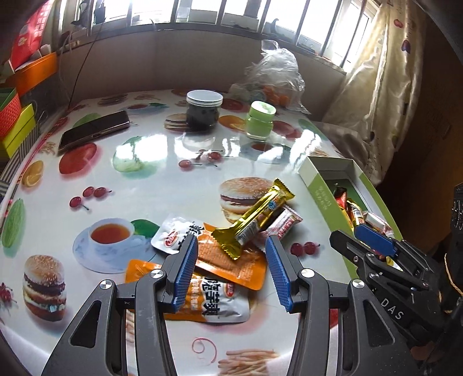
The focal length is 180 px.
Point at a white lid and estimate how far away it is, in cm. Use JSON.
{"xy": [204, 97], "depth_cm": 29.4}
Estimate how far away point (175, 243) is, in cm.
17.0
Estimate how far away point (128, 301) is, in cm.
6.1
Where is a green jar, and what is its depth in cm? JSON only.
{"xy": [259, 120], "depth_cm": 30.2}
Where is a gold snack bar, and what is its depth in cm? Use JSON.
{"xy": [260, 214], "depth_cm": 19.3}
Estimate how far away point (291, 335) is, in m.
0.132
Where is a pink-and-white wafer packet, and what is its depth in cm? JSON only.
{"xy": [285, 224], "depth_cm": 19.6}
